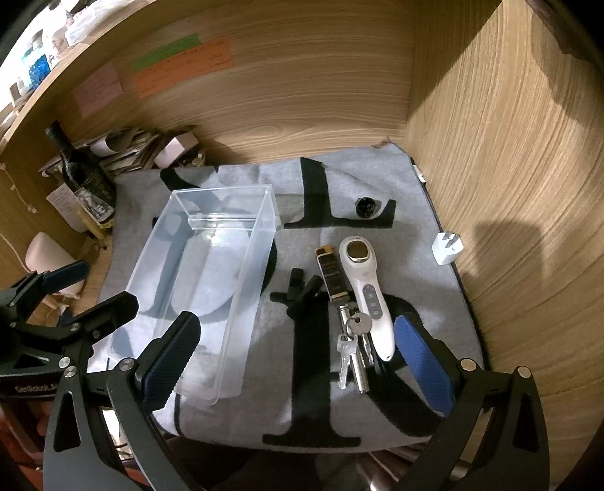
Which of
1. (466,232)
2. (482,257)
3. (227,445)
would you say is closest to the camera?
(227,445)

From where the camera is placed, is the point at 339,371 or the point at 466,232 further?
the point at 466,232

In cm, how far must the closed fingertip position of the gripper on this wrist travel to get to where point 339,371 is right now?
14.2

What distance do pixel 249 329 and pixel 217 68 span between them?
1.385 ft

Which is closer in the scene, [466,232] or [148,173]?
[466,232]

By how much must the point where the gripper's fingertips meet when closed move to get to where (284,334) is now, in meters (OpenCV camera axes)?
(-0.017, 0.060, 0.130)

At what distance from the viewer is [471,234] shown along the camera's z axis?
0.788 feet

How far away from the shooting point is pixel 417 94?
30.2cm

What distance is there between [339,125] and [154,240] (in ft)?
1.28

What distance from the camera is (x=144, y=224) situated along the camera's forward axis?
386 mm

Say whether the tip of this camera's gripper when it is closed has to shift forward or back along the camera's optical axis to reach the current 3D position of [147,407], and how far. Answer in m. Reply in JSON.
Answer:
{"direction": "back", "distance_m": 0.078}

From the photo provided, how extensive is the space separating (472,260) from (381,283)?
0.13 meters

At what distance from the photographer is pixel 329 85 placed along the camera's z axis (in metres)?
0.34

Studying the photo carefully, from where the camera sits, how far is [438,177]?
0.31m

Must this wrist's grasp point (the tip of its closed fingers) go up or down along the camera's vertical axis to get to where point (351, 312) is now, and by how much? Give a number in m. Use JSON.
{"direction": "down", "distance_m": 0.033}

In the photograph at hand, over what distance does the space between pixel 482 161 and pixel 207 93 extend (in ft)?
1.48

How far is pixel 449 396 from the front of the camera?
5.4cm

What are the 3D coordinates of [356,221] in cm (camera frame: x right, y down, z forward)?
(8.7, -4.4, 33.8)

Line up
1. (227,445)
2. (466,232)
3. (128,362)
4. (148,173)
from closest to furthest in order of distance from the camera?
1. (128,362)
2. (227,445)
3. (466,232)
4. (148,173)

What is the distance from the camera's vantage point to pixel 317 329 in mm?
257

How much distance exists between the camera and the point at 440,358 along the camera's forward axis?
66 mm

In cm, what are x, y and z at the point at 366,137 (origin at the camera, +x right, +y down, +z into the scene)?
(14.3, -23.4, 42.9)

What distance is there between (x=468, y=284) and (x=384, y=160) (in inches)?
10.42

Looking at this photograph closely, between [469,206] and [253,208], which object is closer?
[469,206]

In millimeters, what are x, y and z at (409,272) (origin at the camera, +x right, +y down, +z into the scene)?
(147, 29, 282)

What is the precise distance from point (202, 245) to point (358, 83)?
39.2 cm

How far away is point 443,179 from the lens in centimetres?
29.5
